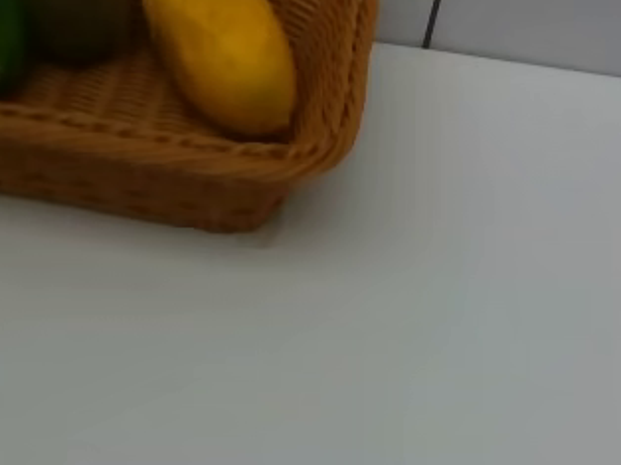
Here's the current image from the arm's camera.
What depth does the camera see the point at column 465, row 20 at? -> Around 689 millimetres.
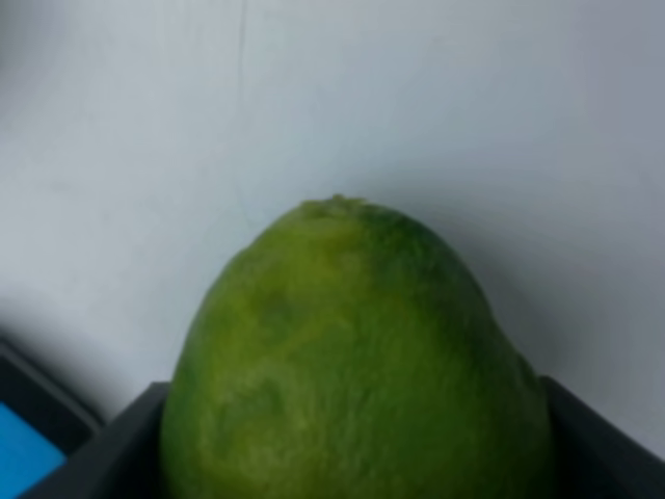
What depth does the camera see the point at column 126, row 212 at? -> Around 146 millimetres.
